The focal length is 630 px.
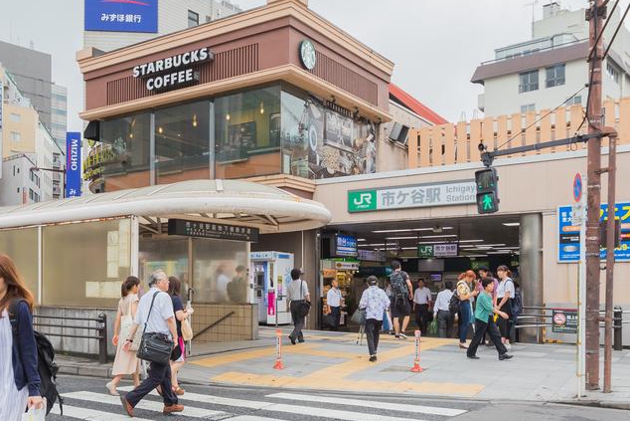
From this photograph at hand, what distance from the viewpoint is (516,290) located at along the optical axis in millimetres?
16785

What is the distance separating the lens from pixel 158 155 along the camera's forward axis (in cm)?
2374

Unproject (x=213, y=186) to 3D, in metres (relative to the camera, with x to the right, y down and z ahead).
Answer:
(-2.21, -0.51, 13.64)

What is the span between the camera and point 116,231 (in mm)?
13374

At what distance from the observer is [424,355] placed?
556 inches

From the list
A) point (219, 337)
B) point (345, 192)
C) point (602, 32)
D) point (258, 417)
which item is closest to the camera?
point (258, 417)

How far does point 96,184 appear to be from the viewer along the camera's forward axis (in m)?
26.4

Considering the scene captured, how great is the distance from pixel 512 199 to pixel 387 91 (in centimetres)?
1004

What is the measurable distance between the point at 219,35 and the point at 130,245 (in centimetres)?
1136

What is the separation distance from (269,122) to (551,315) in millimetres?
10648

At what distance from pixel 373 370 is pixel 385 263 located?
1461 cm

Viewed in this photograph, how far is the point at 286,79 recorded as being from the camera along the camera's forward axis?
67.8ft

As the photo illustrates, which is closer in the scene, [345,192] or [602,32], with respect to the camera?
[602,32]

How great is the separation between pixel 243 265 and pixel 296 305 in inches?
86.6

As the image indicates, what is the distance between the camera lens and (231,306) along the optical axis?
1696 cm

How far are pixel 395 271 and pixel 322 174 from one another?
270 inches

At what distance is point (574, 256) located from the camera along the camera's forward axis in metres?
16.5

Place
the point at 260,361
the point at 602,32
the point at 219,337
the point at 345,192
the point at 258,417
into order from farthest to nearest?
1. the point at 345,192
2. the point at 219,337
3. the point at 260,361
4. the point at 602,32
5. the point at 258,417

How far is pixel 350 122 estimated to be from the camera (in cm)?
2396

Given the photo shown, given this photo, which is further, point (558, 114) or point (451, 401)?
point (558, 114)

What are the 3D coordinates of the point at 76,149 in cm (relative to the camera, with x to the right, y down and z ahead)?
(-1494, -376, 3960)

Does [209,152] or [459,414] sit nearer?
[459,414]

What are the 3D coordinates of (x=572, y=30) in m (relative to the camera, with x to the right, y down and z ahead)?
(23.88, -16.62, 58.26)
